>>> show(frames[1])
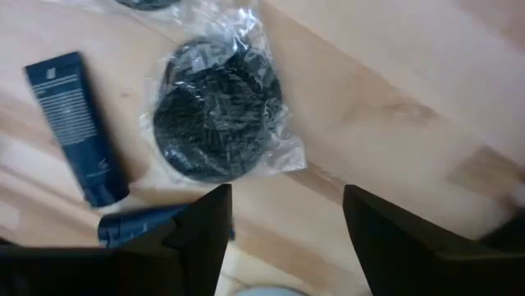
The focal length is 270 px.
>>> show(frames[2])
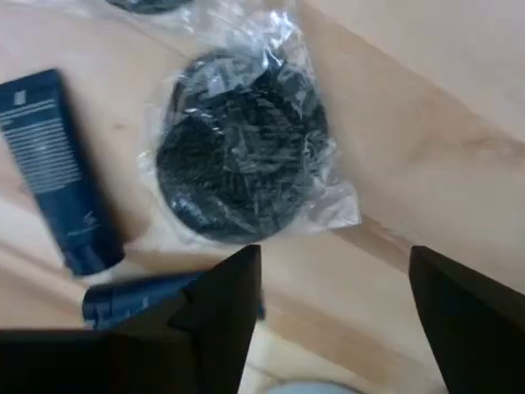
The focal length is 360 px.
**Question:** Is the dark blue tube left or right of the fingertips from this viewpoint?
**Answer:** left

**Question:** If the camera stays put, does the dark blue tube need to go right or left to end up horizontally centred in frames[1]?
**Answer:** right

